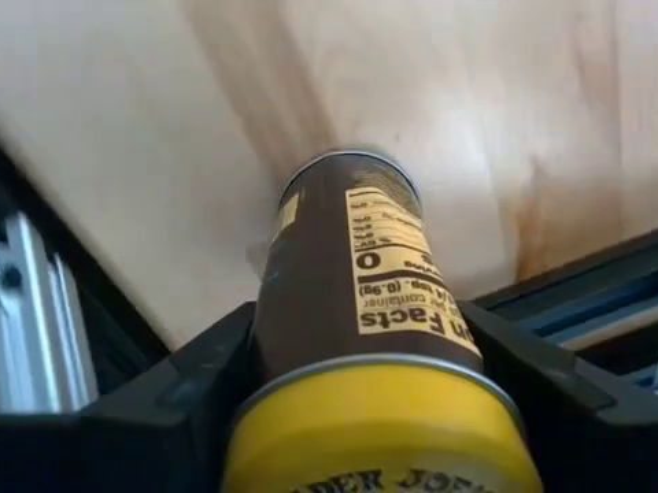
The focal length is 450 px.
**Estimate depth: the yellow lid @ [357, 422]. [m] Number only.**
0.055

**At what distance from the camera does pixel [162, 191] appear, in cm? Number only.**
14.4

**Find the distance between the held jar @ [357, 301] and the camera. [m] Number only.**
0.072

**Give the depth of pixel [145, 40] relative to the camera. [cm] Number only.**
12.1

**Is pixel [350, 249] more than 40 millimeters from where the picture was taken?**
yep

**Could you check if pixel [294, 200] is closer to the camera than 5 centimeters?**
nope

